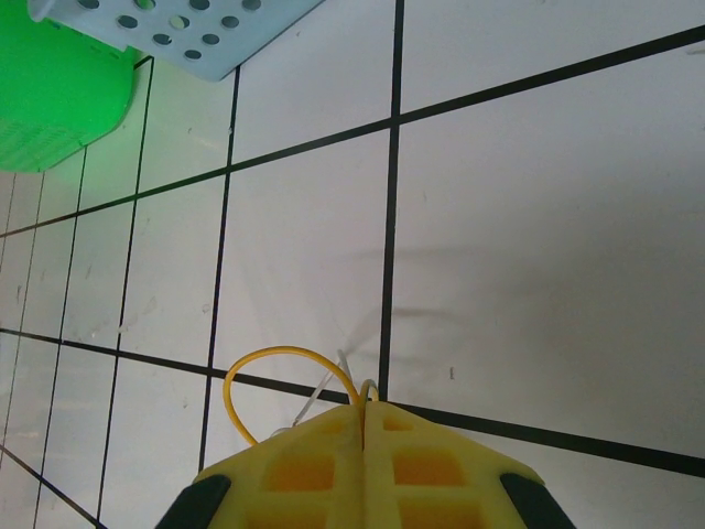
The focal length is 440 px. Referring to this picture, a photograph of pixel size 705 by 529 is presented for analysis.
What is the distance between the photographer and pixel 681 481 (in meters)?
0.095

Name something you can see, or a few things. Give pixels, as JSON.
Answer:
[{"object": "pale strand", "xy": [315, 392]}]

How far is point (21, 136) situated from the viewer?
11.38 inches

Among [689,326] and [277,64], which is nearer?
[689,326]

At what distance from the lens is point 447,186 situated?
0.460ft

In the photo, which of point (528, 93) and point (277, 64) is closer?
point (528, 93)

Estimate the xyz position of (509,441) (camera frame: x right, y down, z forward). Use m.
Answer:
(0.043, 0.047, 0.118)

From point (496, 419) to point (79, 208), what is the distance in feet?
1.146

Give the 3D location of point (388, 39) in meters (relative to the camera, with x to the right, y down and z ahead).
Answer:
(0.014, -0.087, 0.164)

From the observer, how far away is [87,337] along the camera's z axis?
11.79 inches

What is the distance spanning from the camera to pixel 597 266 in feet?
0.362

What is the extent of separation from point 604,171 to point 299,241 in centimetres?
11.2

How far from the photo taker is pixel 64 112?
0.901ft

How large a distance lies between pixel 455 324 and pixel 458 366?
0.041ft

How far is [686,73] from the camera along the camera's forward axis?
0.104m

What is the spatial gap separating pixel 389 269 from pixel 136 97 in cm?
25.2

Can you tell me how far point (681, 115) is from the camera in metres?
0.103

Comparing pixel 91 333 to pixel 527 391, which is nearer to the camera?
pixel 527 391
